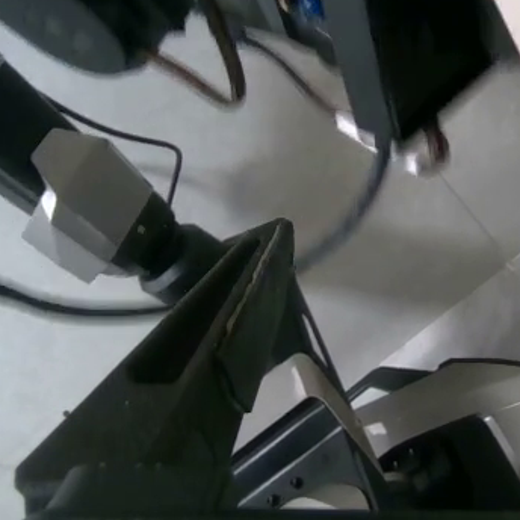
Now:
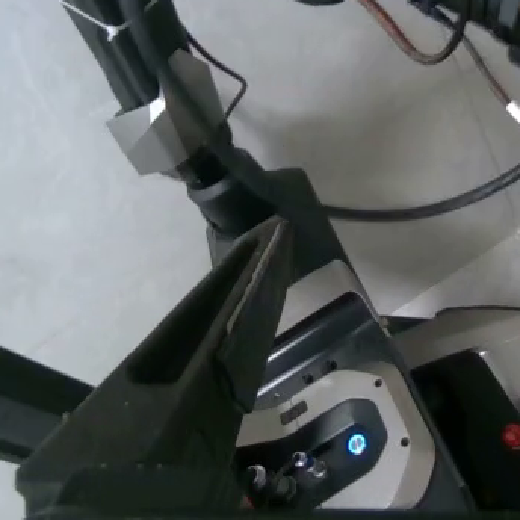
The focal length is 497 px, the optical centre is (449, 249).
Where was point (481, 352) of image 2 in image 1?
[486, 418]
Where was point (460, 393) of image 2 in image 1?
[463, 466]
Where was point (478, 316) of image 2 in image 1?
[482, 373]
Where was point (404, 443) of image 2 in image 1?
out of view
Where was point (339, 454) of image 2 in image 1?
out of view
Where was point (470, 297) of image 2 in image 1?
[486, 336]
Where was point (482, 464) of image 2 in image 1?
out of view
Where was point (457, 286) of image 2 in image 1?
[472, 323]
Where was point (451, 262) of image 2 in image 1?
[464, 297]
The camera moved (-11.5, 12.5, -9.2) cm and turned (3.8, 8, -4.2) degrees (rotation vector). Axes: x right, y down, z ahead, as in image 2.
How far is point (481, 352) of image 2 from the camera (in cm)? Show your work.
Same point in image 1: (486, 418)
Lens distortion: small
Without the rotation = (486, 418) rotated by (-3.8, -8, 4.2) degrees = (403, 456)
Parallax in y = 456 - 352 = 104 px
Pixels from centre = 456 - 249 = 207 px
Depth = (focal length · move down - pixels from centre · move ahead) / parallax = (497 · 12.5 - 207 · (-9.2)) / 104 = (6212.5 - (-1904.4)) / 104 = 8116.9 / 104 = 78.0 cm
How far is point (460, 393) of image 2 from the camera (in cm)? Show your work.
Same point in image 1: (463, 466)
Lens distortion: small
Without the rotation = (463, 466) rotated by (-3.8, -8, 4.2) degrees = (375, 506)
Parallax in y = 506 - 393 = 113 px
Pixels from centre = 506 - 249 = 257 px
Depth = (focal length · move down - pixels from centre · move ahead) / parallax = (497 · 12.5 - 257 · (-9.2)) / 113 = (6212.5 - (-2364.4)) / 113 = 8576.9 / 113 = 75.9 cm
